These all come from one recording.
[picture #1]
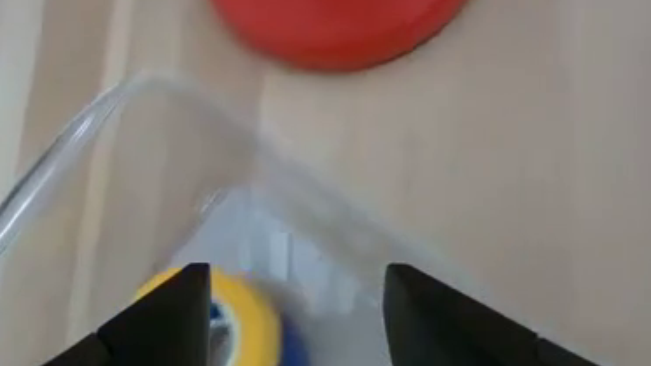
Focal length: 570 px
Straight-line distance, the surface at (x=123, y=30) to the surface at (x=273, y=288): 0.170 metres.
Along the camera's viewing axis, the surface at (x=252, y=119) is 0.289 metres out.
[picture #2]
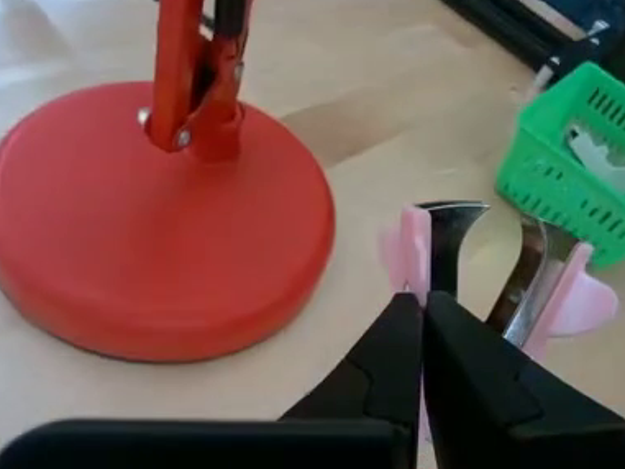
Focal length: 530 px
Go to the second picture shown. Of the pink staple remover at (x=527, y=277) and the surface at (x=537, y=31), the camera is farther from the surface at (x=537, y=31).
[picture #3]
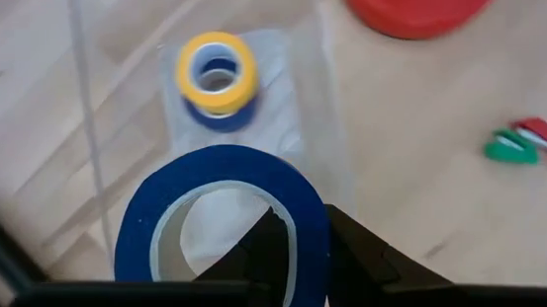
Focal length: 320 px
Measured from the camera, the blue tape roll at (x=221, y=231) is 0.298 metres away.
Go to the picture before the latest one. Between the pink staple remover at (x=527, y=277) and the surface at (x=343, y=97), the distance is 0.268 metres.
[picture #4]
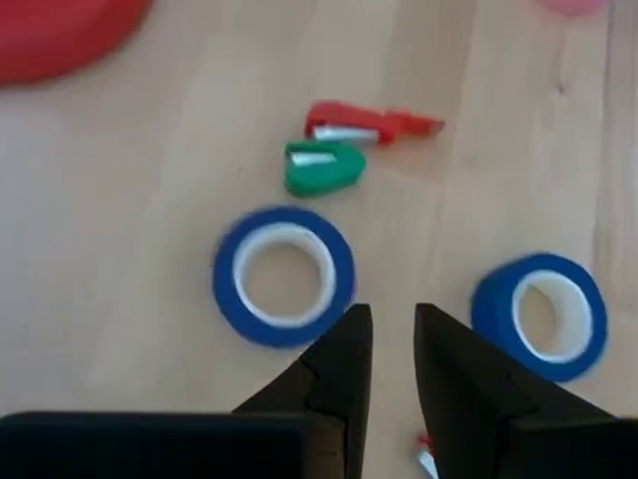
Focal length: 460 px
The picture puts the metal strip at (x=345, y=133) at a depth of 0.233 metres.
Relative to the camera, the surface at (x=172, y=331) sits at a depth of 0.211 metres.
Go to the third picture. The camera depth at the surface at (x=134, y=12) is 0.311 metres.
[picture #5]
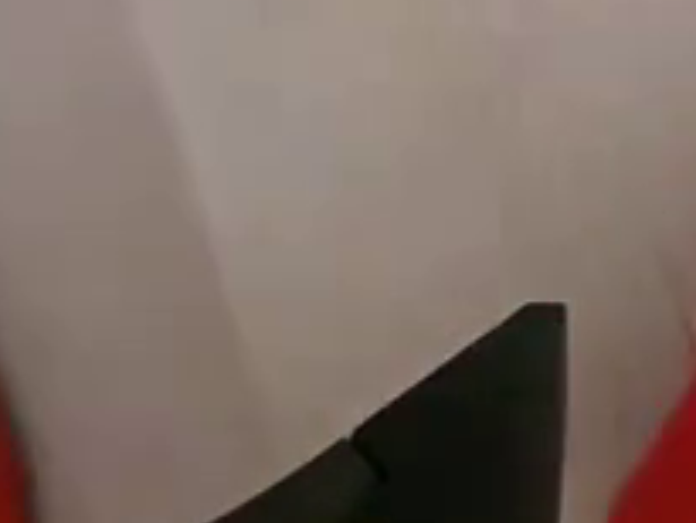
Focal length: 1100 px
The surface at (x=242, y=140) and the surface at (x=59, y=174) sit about 0.028 metres from each other.
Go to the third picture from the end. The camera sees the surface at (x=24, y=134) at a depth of 0.311 metres.
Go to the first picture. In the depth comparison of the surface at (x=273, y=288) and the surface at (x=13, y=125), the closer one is the surface at (x=273, y=288).
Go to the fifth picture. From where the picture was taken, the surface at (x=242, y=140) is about 0.168 metres away.
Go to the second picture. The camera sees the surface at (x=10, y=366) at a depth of 0.203 metres.
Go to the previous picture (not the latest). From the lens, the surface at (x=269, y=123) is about 0.242 metres away.
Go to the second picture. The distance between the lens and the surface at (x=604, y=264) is 0.321 metres.
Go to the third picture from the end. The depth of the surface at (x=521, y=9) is 0.299 metres.
